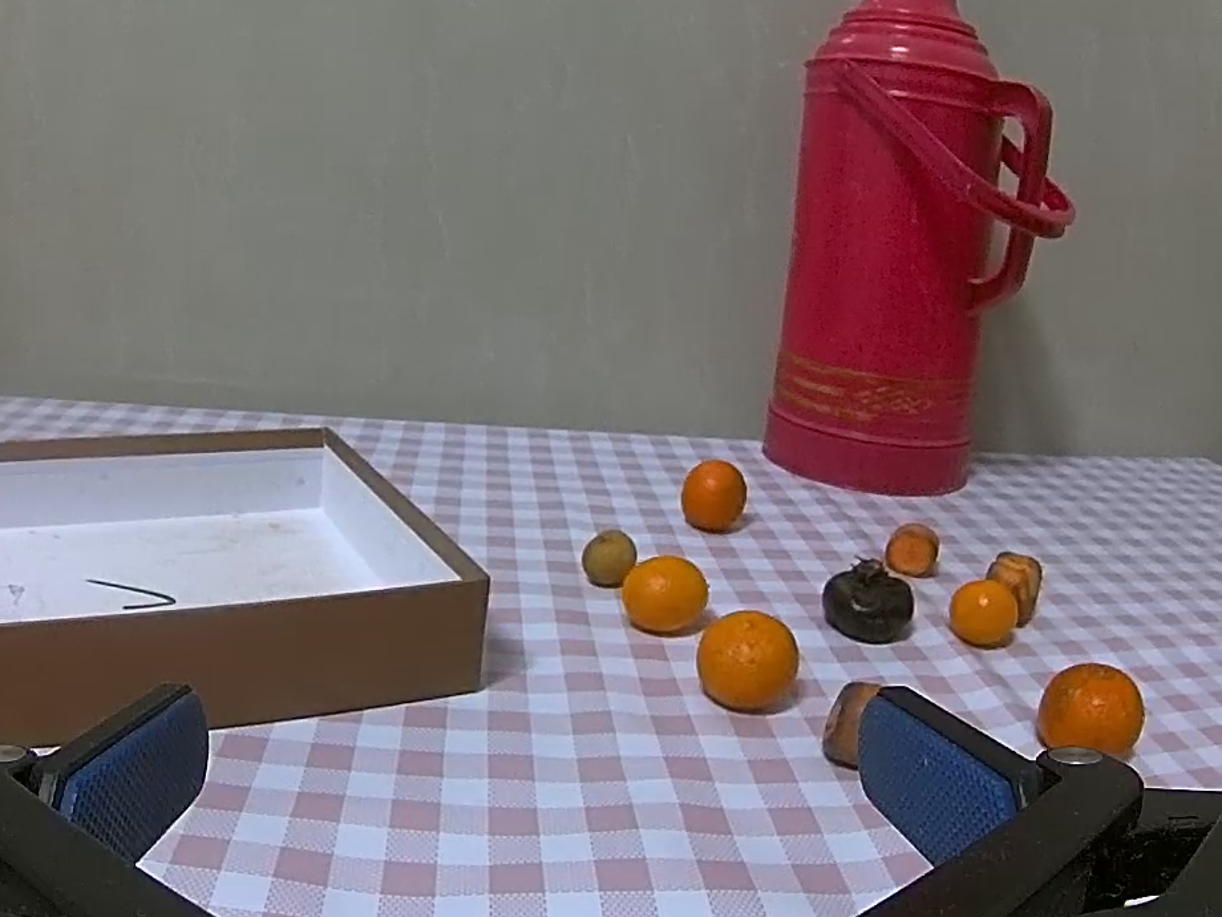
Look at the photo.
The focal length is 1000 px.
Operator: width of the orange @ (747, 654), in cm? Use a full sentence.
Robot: The breadth of the orange @ (747, 654) is about 3.7 centimetres.
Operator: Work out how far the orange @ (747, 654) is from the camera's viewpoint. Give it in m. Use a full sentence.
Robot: From the lens, the orange @ (747, 654) is about 0.347 metres away.
